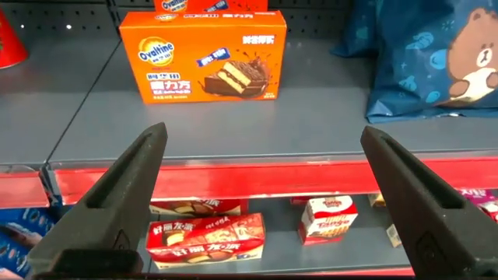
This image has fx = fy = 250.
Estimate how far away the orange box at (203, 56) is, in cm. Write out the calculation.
Physical size ≈ 17.2 cm
Edge pixels: (128, 57), (282, 56)
Apparent size = √((282 - 128)² + (57 - 56)²) = 154 px
Distance = focal length × physical size / apparent size = 250 × 17.2 / 154 = 27.9 cm
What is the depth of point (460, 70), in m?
0.275
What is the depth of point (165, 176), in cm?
26.2
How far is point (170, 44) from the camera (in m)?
0.273
